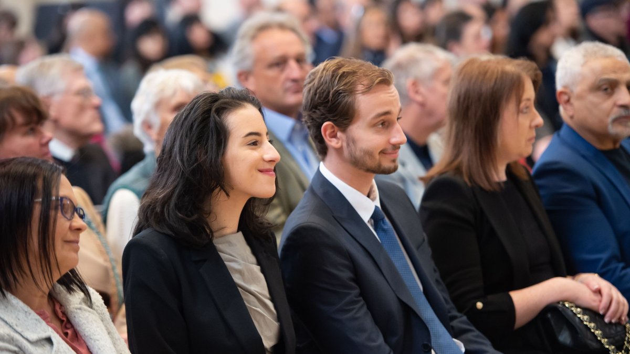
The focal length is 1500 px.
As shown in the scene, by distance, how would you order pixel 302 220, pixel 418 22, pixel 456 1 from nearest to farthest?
pixel 302 220, pixel 418 22, pixel 456 1

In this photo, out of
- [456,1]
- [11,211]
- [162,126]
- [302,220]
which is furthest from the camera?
[456,1]

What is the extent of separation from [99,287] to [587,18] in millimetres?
7228

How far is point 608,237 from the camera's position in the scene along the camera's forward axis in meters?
5.95

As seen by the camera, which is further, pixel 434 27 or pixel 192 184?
pixel 434 27

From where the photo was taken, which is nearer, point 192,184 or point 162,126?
point 192,184

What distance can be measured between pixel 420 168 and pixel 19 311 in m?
4.22

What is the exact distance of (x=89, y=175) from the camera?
26.0ft

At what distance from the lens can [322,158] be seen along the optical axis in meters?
5.22

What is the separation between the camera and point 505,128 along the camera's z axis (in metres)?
5.87

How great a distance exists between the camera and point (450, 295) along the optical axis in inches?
223

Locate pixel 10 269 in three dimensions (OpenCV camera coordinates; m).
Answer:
(-0.76, 0.23, 3.74)

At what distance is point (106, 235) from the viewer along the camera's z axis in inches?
257

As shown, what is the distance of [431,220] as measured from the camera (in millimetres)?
5762

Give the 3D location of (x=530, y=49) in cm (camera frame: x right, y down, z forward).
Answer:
(180, -107, 1260)

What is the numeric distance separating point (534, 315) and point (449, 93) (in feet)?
3.49

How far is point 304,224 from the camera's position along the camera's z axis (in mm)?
4703

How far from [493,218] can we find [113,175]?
10.2 ft

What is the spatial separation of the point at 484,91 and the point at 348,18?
1235cm

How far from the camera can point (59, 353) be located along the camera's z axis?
3.68 meters

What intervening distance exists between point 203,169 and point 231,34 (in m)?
14.1

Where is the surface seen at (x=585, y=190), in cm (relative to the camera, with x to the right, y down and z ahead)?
(109, 6, 608)

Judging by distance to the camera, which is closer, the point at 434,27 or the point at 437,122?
the point at 437,122
